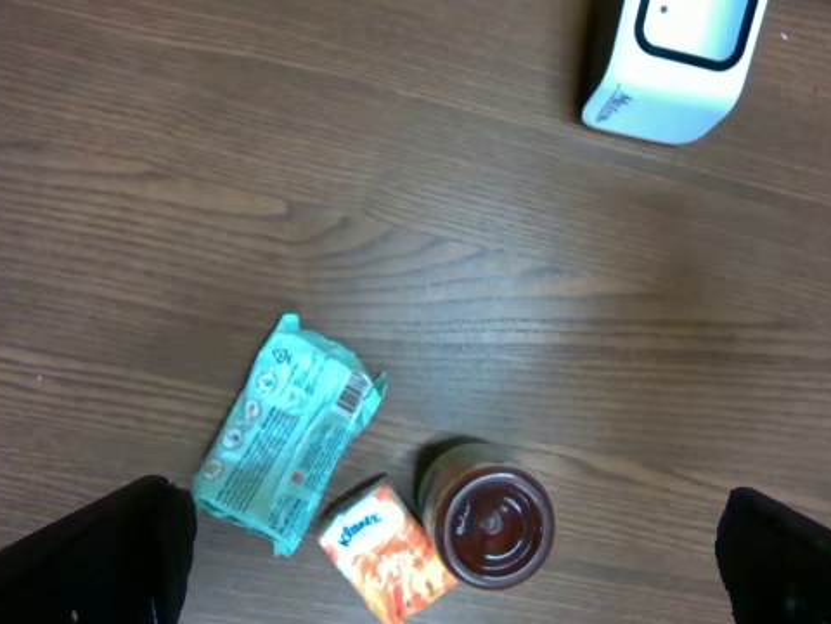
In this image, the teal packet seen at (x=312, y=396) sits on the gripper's left.
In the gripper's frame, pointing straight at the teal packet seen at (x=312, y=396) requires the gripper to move down.
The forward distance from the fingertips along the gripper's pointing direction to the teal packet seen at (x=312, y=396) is 8 inches.
